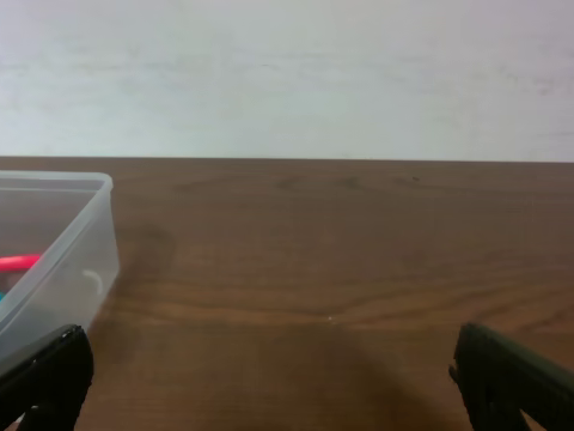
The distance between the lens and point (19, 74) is 0.541 m.
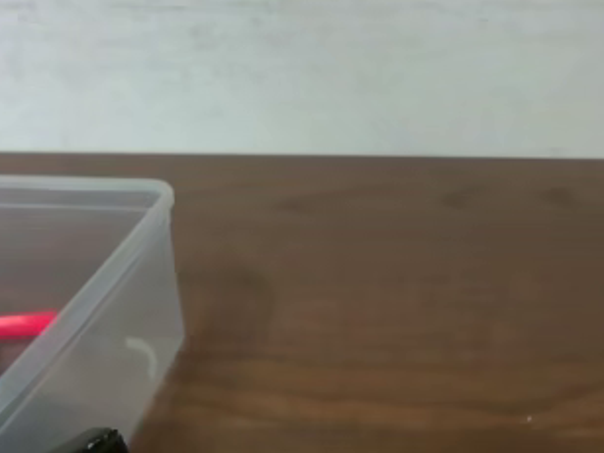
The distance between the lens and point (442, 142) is 0.600 m.
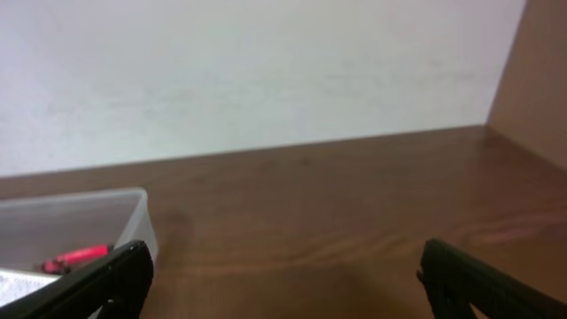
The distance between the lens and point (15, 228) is 0.489 m.
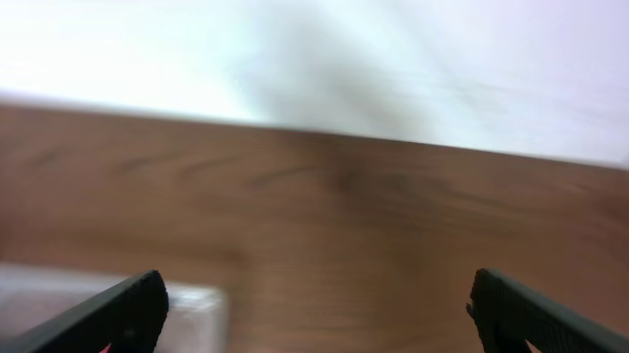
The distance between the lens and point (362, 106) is 0.483 m.
